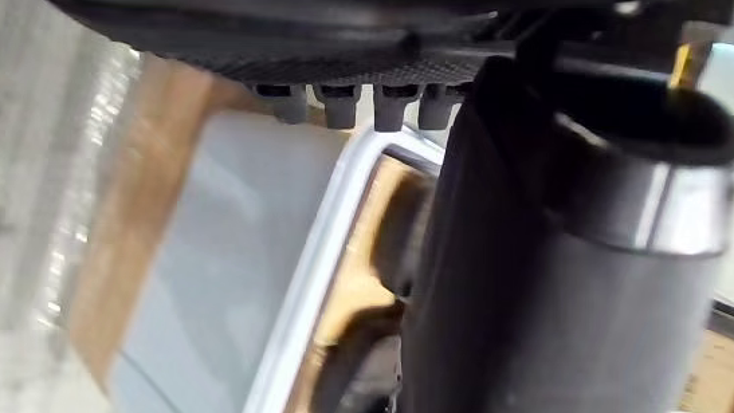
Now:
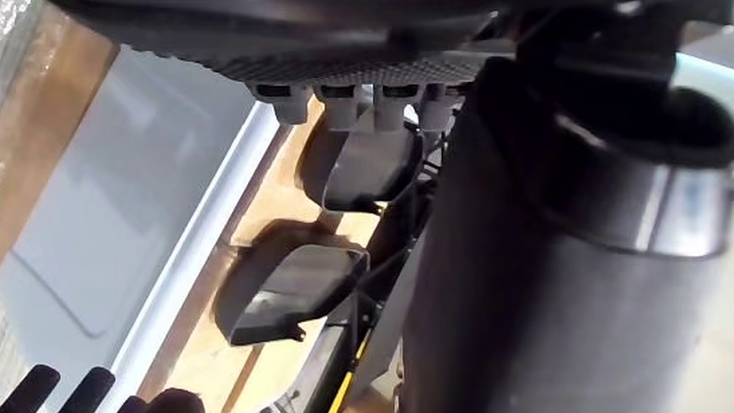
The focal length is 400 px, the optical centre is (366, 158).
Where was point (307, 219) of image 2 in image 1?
[385, 305]
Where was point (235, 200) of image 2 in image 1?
[315, 297]
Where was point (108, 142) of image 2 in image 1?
[197, 238]
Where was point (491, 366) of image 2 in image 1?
on the gripper
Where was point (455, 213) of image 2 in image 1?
on the gripper
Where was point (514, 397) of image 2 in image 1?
on the gripper
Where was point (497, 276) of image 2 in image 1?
on the gripper
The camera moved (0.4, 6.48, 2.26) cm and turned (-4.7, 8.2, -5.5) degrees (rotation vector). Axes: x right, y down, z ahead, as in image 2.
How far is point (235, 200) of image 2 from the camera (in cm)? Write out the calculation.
In image 1: (315, 297)
Lens distortion: small
Without the rotation = (315, 297) rotated by (4.7, -8.2, 5.5) degrees = (246, 257)
Shift in y = 257 - 200 = 57 px
Pixels from centre = 257 - 158 = 99 px
Depth = (focal length * move down - pixels from centre * move ahead) / shift = (400 * 6.48 - 99 * 2.26) / 57 = (2592 - 223.74) / 57 = 2368.26 / 57 = 41.5 cm
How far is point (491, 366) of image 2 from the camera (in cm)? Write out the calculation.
In image 1: it moves with the camera, so can't triangulate
Depth: about 4.9 cm
